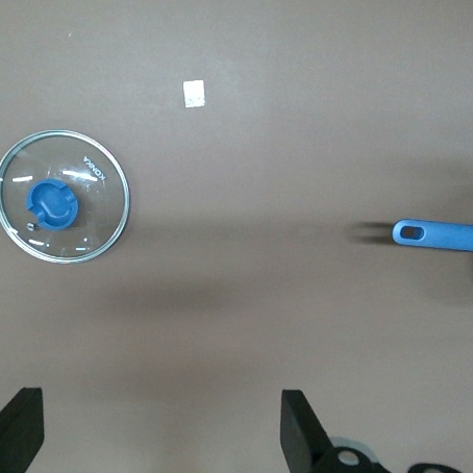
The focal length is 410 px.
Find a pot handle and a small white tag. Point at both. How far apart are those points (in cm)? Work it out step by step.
Pot handle: at (448, 234), depth: about 47.5 cm
Small white tag: at (195, 93), depth: about 50.7 cm
Gap in the image plane: about 34.9 cm
Depth gap = 50.7 - 47.5 = 3.2 cm
Total distance = sqrt(gap in the image plane^2 + depth gap^2) = sqrt(34.9^2 + 3.2^2) = 35.0 cm
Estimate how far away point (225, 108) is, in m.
0.513
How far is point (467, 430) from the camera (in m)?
0.648
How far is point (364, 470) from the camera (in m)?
0.100
